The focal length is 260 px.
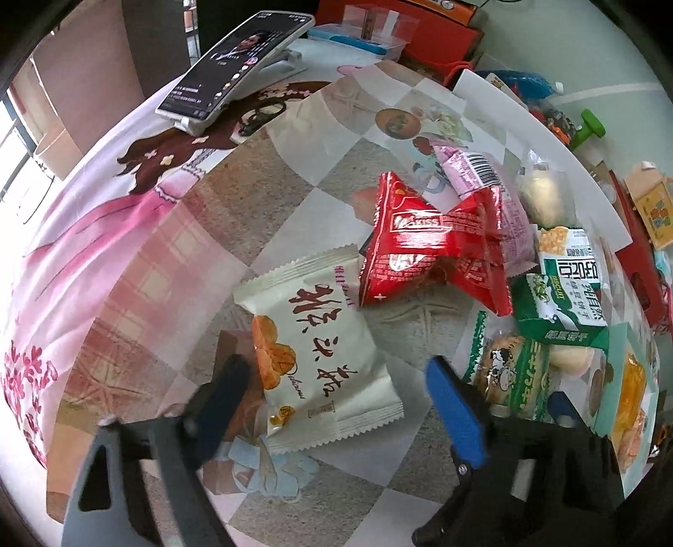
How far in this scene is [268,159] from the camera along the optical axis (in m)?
0.13

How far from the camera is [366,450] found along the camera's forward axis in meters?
0.11

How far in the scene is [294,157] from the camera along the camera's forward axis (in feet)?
0.48

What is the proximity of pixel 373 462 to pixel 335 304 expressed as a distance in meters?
0.09

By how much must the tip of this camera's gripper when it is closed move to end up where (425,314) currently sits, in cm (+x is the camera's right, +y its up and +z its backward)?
(5.2, 2.1, -1.0)

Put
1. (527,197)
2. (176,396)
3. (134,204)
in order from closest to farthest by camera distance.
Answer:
1. (176,396)
2. (134,204)
3. (527,197)

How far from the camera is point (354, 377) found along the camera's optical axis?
111 mm

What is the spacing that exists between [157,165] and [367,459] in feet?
0.77

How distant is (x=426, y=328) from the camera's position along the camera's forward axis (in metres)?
0.14

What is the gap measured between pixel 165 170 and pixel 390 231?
162 mm

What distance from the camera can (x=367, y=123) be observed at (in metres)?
0.18

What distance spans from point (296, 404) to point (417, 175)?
170 millimetres

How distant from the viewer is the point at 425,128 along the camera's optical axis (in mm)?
194

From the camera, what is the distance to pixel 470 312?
14.5cm

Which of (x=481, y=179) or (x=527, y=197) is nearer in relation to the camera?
(x=481, y=179)

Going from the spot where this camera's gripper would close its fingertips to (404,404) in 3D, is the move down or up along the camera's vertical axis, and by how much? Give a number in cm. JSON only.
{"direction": "down", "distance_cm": 2.6}

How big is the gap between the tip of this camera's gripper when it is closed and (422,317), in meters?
0.05

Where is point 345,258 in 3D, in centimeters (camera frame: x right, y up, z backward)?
(0.5, 1.5, -12.4)

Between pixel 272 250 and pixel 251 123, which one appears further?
pixel 251 123

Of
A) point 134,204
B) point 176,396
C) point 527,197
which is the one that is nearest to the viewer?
point 176,396

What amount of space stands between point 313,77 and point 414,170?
0.513ft

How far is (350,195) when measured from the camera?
15.5cm

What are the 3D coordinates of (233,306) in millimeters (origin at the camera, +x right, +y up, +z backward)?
(-50, -8, -121)

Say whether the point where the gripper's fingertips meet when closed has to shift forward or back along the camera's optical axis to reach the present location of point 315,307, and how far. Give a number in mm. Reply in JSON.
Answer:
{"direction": "back", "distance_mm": 19}

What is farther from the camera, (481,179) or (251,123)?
(251,123)

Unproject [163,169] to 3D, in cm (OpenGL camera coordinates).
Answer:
(-12.5, 8.7, -14.2)

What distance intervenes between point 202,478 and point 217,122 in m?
0.25
